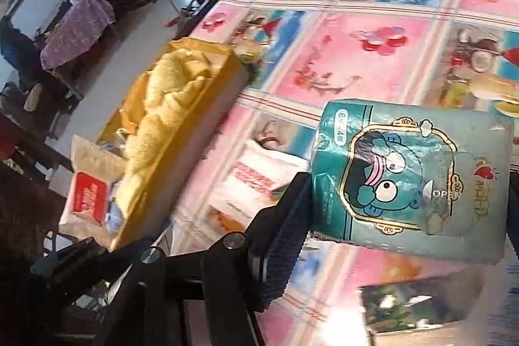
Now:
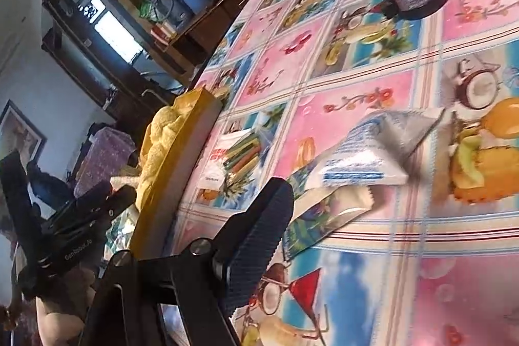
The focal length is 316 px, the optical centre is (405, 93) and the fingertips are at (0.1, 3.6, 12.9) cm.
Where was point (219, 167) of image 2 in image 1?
[252, 202]
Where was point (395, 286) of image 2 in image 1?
out of view
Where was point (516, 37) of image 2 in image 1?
out of view
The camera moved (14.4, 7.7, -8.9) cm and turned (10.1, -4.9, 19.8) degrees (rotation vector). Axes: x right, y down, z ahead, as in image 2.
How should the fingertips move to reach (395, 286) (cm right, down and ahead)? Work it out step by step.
Same point in image 1: out of view, so can't triangulate
Depth ~ 15.0 cm
Right of the camera ~ -0.6 cm
Down from the camera ~ 10.5 cm
From the fingertips = (right, down, depth) - fingertips = (-0.6, 10.5, 15.0) - (0.1, 3.6, 12.9) = (-0.7, 6.9, 2.1) cm
Is that point where the fingertips would close? no
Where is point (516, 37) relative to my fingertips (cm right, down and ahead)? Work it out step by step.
Same point in image 1: out of view, so can't triangulate
Depth ~ 22.2 cm
Right of the camera ~ 8.3 cm
Down from the camera ~ -4.2 cm
From the fingertips = (right, down, depth) - fingertips = (8.3, -4.2, 22.2) - (0.1, 3.6, 12.9) = (8.2, -7.8, 9.3) cm
Is that point where the fingertips would close? no
